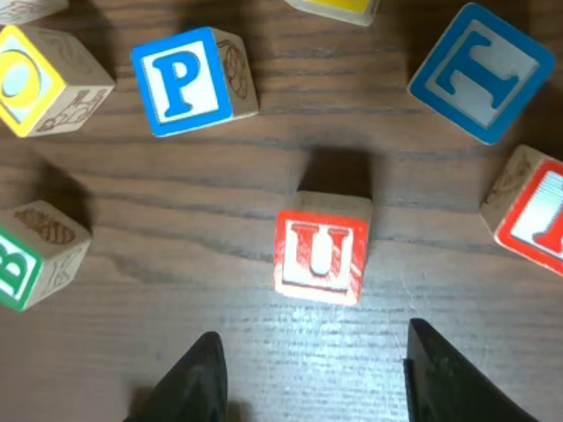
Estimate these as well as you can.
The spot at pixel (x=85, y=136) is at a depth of 0.20 meters.
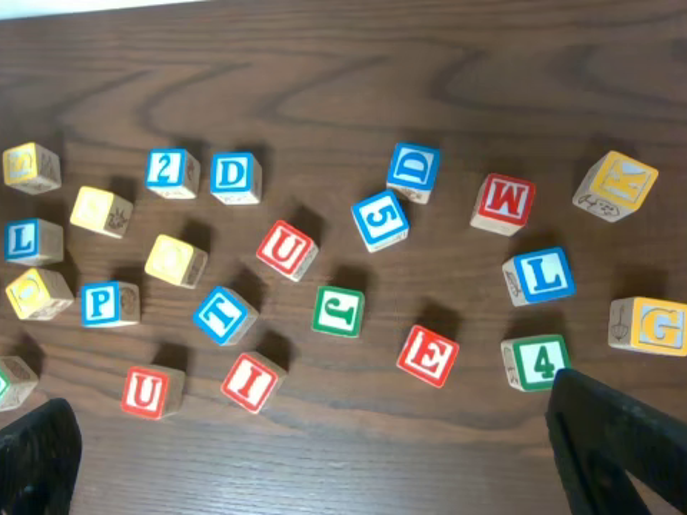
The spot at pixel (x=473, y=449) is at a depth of 0.31 meters.
